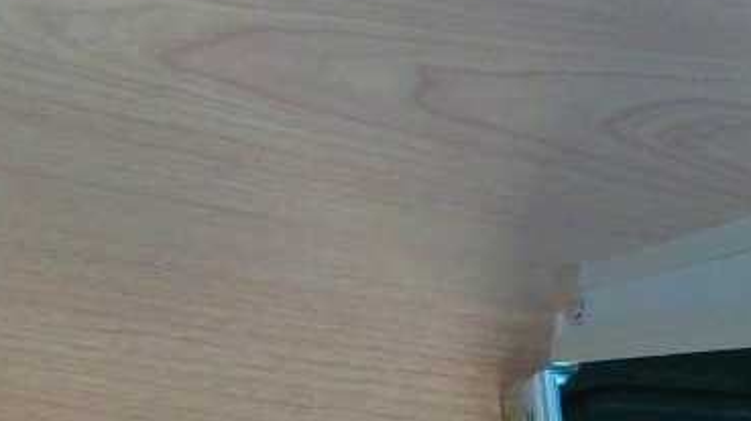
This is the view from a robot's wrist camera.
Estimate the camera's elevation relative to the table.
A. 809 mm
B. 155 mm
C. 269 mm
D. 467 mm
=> C
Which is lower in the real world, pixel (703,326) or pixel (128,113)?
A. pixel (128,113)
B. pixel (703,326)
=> A
